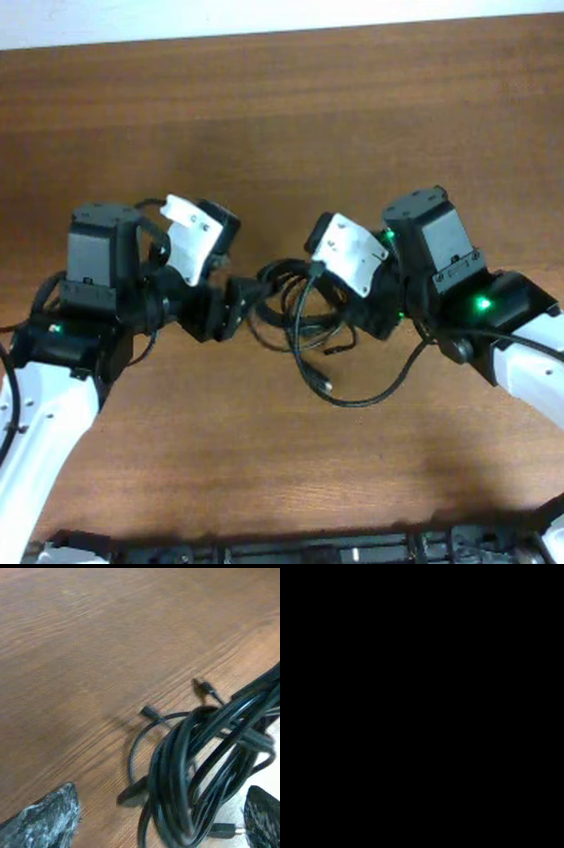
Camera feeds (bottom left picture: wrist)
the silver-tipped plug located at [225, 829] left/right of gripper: Right
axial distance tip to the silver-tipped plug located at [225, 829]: 11.5 centimeters
